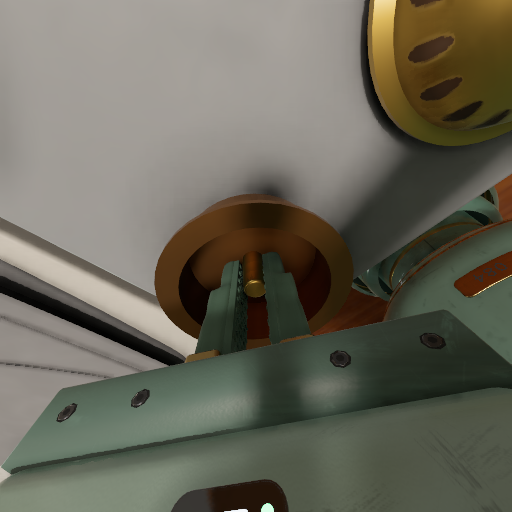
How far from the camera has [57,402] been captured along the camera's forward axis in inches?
2.58

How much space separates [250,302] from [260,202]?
100 millimetres

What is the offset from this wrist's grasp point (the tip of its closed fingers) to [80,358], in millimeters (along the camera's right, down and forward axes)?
(-136, 71, 32)

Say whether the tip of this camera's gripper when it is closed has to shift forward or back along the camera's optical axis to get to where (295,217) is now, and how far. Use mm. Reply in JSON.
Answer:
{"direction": "back", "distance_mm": 47}

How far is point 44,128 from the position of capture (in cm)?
11.3

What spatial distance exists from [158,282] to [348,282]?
102 millimetres

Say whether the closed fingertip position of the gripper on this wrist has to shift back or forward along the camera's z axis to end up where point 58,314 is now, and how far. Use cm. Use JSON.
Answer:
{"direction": "forward", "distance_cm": 2.6}

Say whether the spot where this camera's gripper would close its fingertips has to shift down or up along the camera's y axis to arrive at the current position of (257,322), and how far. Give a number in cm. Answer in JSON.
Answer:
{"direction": "down", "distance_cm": 3.8}

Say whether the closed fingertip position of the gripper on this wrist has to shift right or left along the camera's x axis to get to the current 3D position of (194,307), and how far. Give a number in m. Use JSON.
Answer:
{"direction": "left", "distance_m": 0.037}

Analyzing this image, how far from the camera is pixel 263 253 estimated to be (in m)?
0.155

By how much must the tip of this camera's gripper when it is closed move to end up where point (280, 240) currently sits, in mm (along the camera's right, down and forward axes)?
(16, -19, -2)

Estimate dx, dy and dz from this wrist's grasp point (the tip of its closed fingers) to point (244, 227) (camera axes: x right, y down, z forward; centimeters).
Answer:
(-0.4, -2.2, -4.6)

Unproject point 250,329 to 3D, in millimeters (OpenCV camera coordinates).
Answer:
(-4, 50, 162)

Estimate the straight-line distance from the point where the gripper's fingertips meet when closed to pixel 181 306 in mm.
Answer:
49

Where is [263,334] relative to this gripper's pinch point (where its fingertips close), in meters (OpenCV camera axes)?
(0.006, 0.044, 0.007)

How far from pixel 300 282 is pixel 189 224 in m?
0.098

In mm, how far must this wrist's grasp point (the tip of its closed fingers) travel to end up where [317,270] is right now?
41

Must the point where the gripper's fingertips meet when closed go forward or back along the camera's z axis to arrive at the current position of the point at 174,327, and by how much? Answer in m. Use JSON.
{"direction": "forward", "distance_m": 0.052}

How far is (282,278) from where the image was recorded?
0.115m

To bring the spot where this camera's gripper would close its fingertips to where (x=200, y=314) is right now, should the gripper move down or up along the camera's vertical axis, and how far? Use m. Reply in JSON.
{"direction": "down", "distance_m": 0.028}
